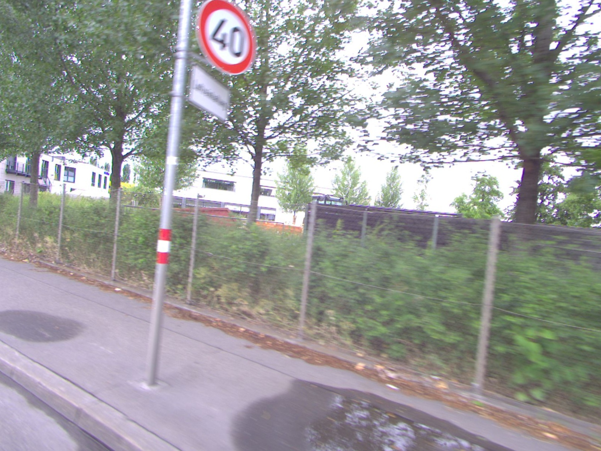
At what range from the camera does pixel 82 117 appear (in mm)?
7694

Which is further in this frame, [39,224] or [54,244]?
[39,224]

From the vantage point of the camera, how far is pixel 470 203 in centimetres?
5576

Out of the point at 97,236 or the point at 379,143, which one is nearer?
the point at 379,143

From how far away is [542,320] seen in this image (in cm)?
309

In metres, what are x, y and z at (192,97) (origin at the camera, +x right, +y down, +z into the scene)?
(-0.85, -0.97, 3.01)

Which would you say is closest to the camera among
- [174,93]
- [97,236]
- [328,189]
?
[174,93]

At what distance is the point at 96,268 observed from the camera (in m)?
7.25

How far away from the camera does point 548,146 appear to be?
322 centimetres

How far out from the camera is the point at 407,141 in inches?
143

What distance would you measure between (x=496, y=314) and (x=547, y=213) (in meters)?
41.2

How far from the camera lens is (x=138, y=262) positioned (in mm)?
6247

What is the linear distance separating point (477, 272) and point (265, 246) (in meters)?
2.59

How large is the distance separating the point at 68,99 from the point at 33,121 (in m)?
0.87

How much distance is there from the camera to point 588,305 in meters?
2.90

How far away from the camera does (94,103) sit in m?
8.44

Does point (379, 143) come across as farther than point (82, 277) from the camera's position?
No

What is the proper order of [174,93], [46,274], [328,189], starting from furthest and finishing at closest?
[328,189]
[46,274]
[174,93]

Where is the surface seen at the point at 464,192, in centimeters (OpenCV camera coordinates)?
(2715, -527, 5988)

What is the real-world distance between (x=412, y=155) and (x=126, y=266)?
522 centimetres

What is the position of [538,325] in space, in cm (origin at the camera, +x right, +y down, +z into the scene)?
(206, 83, 308)

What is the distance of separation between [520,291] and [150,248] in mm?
5434

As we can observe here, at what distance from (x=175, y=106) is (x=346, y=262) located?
2.38 metres
